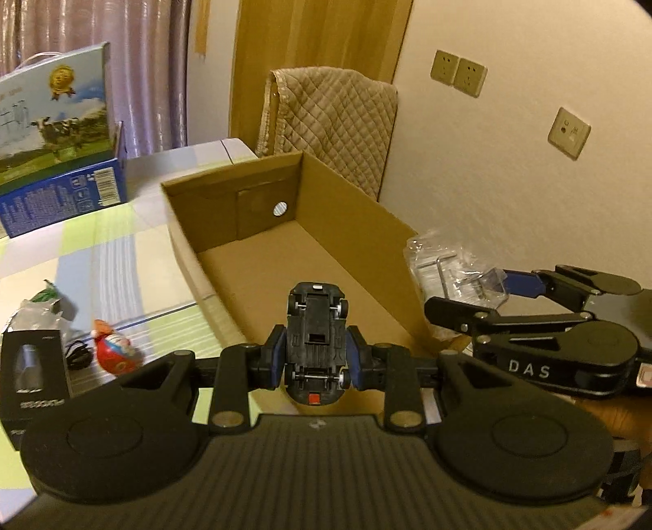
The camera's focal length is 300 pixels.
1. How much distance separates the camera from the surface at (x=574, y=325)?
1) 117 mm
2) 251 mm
1
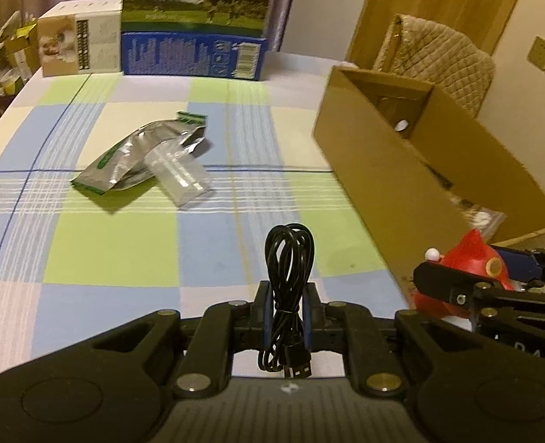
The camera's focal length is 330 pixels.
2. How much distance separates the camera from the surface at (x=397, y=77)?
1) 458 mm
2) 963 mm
1
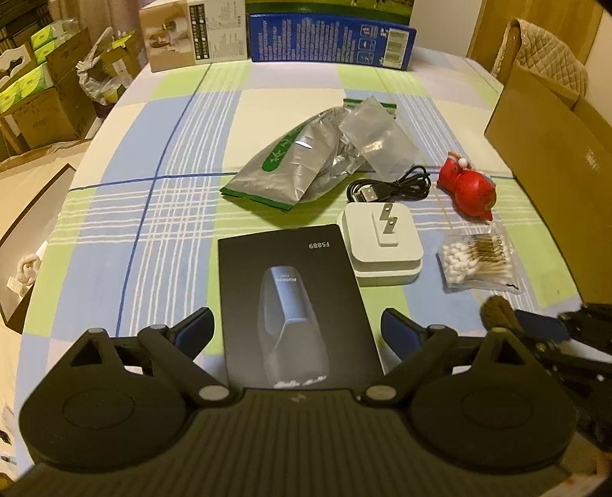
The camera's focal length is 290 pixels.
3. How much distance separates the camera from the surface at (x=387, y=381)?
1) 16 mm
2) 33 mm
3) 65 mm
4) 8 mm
3
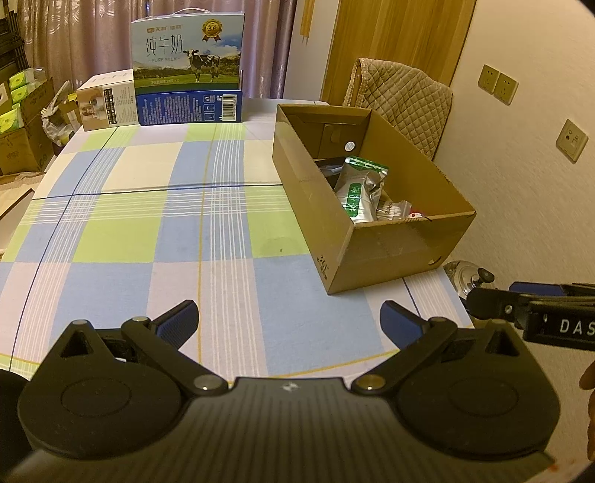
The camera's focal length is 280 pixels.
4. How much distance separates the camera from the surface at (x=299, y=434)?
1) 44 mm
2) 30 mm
1
